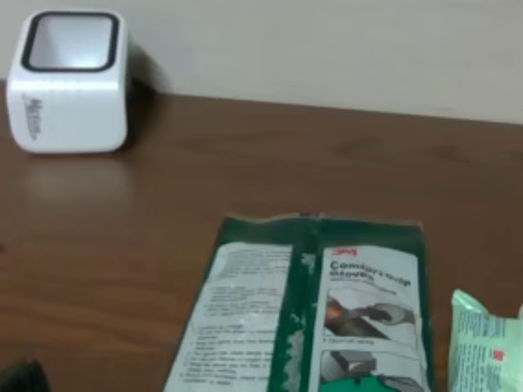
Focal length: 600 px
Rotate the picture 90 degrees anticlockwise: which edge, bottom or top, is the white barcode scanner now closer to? bottom
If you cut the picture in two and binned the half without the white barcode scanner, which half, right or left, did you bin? right
